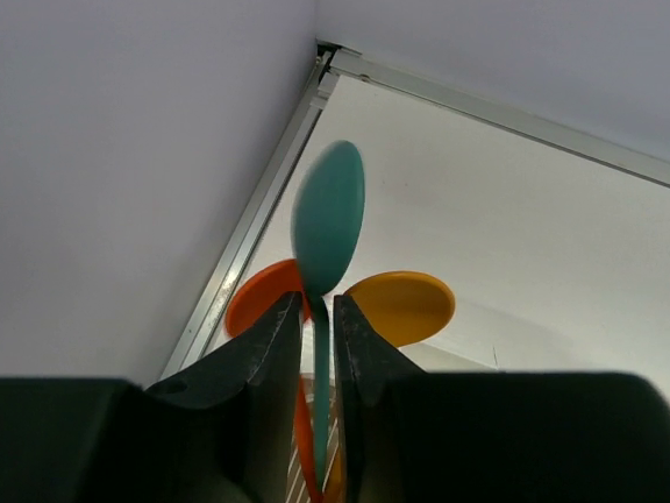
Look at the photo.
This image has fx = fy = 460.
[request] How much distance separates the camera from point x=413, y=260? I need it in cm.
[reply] Approximately 34.9 centimetres.
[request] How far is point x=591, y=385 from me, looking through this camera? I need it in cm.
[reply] 3.4 centimetres or so.
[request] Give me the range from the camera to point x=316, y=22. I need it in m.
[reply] Around 0.408 metres.
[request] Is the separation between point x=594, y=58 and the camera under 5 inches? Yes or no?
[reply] no
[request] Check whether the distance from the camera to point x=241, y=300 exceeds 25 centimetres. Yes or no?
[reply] no
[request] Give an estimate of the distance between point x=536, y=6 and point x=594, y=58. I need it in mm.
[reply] Approximately 62 millimetres.
